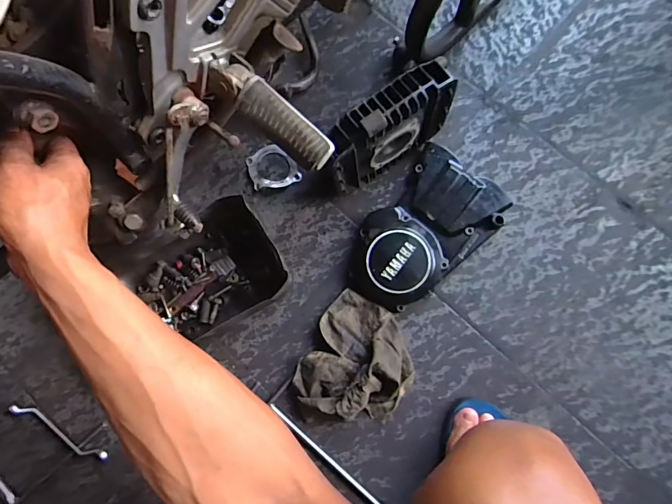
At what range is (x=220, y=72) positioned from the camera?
342 millimetres

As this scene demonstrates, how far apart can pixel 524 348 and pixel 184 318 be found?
1.751ft

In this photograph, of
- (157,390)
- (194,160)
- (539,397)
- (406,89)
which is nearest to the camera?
(157,390)

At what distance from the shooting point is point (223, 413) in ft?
0.935

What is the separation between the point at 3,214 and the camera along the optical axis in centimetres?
27.6

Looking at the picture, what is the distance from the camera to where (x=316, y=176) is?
2.249 ft

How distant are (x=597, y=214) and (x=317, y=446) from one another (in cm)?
55.1

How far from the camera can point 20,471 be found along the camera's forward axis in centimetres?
66.2

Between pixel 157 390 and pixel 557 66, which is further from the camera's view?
pixel 557 66

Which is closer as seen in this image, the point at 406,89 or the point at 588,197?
the point at 406,89

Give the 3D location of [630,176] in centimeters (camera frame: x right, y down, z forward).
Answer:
(45.0, -11.5, 66.3)

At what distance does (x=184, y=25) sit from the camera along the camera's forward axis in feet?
0.954

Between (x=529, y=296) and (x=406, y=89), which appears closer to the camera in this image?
(x=406, y=89)

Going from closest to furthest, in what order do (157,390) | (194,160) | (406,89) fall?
(157,390)
(406,89)
(194,160)

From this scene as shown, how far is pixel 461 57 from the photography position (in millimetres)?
697

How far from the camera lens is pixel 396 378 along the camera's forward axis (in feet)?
1.966

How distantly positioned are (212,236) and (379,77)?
1.269ft

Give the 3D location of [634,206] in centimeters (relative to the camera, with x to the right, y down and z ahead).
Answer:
(45.0, -6.9, 65.7)

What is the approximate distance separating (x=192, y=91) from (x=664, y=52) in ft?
2.435

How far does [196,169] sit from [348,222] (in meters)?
0.279

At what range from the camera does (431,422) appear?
64.3cm

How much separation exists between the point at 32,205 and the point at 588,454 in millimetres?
753

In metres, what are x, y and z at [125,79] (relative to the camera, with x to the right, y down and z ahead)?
(-0.164, -0.134, 0.312)
